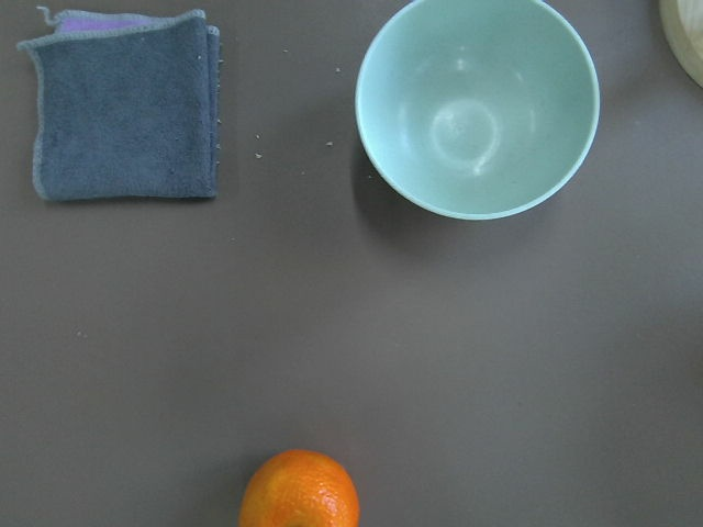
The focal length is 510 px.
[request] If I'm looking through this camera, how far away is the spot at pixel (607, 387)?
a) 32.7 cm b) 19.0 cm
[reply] a
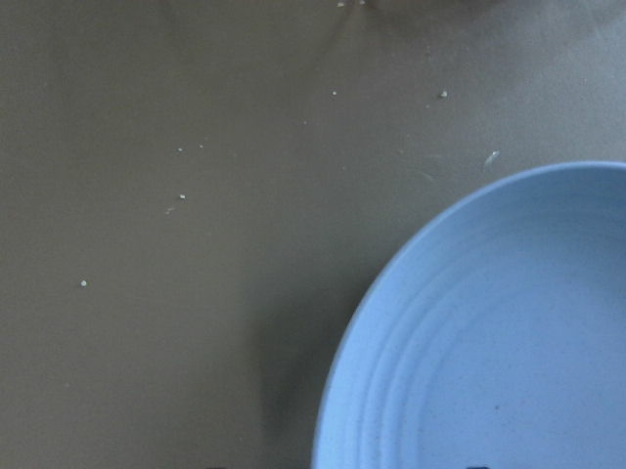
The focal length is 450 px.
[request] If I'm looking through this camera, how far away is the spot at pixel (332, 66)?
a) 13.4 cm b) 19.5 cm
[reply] b
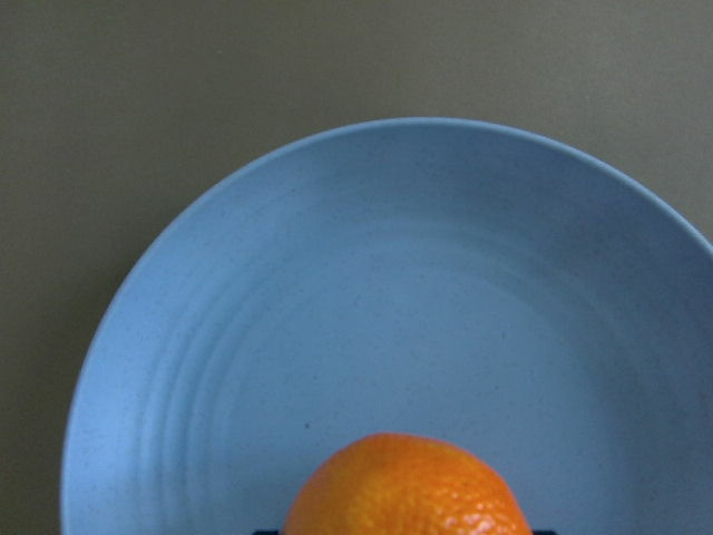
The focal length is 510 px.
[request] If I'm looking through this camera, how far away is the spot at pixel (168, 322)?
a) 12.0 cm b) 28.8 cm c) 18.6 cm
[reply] c
